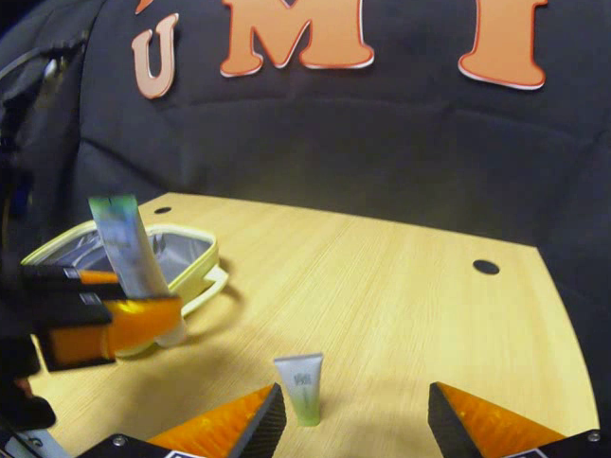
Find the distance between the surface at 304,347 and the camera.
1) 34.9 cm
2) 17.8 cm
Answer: 1)
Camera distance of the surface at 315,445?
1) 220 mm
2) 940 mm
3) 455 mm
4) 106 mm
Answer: 1)
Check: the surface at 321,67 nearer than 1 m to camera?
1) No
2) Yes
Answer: 2)
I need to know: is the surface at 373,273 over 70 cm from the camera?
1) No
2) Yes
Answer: 1)
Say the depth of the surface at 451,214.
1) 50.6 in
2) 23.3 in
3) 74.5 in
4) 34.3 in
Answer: 2)
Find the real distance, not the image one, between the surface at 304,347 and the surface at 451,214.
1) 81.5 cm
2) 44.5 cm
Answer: 2)
